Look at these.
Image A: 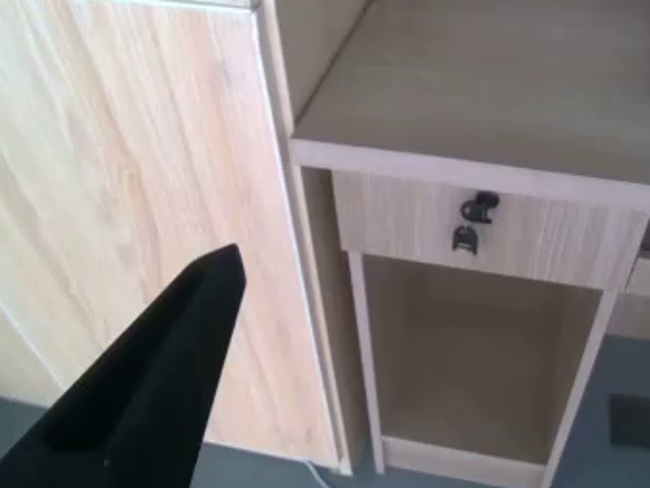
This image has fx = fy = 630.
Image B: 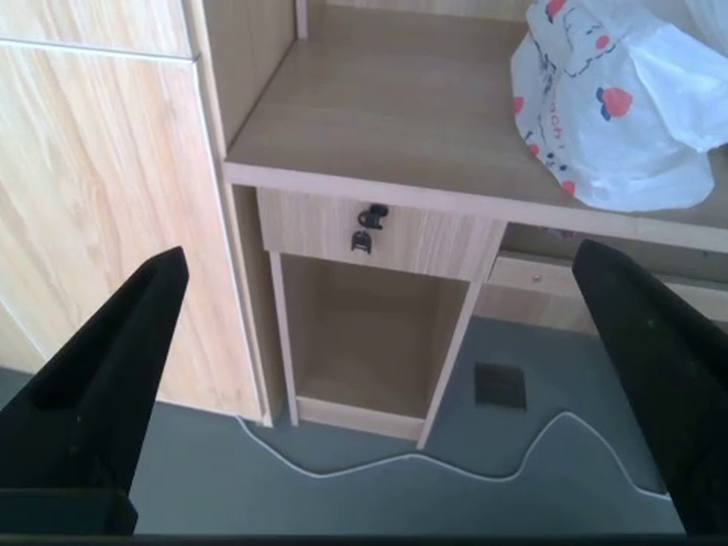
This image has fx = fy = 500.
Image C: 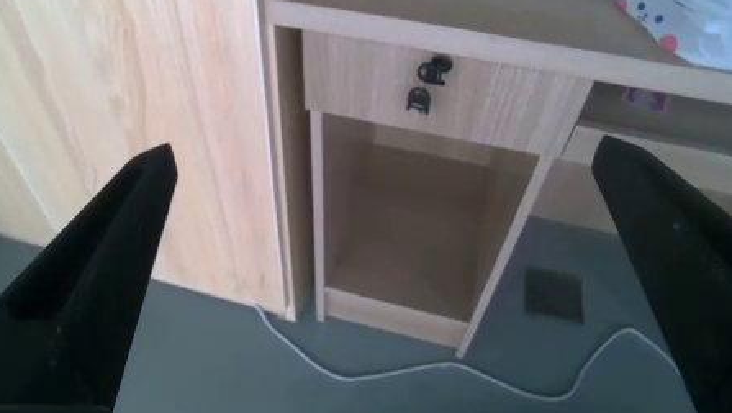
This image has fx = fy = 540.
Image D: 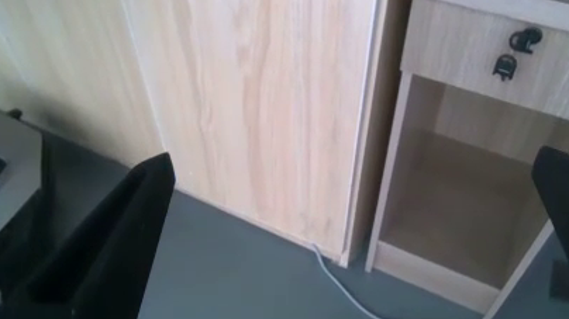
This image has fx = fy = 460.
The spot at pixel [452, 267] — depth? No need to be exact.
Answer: Roughly 866 millimetres
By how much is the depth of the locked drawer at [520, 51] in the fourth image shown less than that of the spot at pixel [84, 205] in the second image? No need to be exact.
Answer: 79 millimetres
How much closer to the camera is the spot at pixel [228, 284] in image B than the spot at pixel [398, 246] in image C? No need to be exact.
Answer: 317 millimetres
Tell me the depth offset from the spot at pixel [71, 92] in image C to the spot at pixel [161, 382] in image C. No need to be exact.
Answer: Roughly 281 millimetres
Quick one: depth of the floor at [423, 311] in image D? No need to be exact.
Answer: Roughly 927 millimetres
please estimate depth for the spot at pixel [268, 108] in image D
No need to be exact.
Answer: Roughly 760 millimetres
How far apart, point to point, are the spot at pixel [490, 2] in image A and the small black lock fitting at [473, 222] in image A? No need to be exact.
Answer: Roughly 288 millimetres
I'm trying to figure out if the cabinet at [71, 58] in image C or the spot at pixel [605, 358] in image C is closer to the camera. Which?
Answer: The cabinet at [71, 58] in image C
